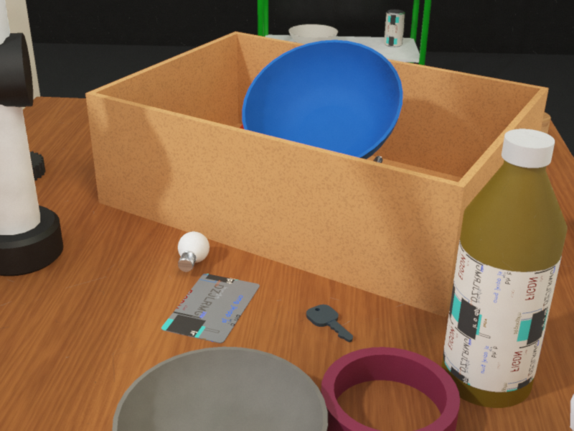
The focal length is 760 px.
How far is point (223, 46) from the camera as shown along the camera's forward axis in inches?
35.57

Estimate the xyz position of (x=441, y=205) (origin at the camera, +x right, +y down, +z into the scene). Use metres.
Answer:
(0.119, -0.007, 0.582)

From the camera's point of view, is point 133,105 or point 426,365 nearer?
point 426,365

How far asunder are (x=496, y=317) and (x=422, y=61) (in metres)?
2.224

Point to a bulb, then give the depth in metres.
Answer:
(192, 250), 0.671 metres

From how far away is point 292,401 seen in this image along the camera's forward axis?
1.684ft

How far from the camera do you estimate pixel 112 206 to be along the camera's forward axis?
782 mm

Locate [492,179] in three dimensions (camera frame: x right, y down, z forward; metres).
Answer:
(0.132, -0.023, 0.484)

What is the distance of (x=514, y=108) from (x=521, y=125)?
98mm

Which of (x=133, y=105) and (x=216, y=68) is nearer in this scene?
(x=133, y=105)

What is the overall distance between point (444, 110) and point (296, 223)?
0.258m

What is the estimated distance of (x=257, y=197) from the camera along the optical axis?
0.675m

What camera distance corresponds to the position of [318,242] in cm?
66.1

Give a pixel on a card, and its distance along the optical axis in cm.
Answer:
[211, 308], 62.9 cm

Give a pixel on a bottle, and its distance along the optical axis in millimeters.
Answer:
[505, 276], 480 millimeters

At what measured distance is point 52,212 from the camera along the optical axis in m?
0.698

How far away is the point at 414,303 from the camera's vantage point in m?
0.635

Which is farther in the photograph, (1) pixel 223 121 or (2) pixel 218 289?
(1) pixel 223 121

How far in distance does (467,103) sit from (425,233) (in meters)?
0.260

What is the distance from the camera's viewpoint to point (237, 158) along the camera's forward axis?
668mm
